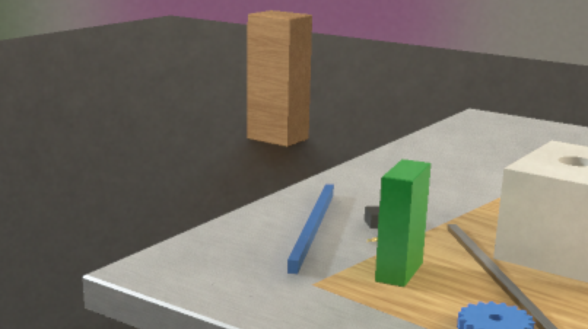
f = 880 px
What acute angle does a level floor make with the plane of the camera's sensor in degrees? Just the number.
73
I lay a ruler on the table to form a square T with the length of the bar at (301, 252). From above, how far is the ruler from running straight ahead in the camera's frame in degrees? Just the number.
80
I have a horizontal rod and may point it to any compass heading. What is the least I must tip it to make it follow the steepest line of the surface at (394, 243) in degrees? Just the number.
90
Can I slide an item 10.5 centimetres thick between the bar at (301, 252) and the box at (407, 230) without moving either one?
no
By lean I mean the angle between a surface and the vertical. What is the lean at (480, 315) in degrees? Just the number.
89
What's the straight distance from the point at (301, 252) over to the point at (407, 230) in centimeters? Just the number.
9.2
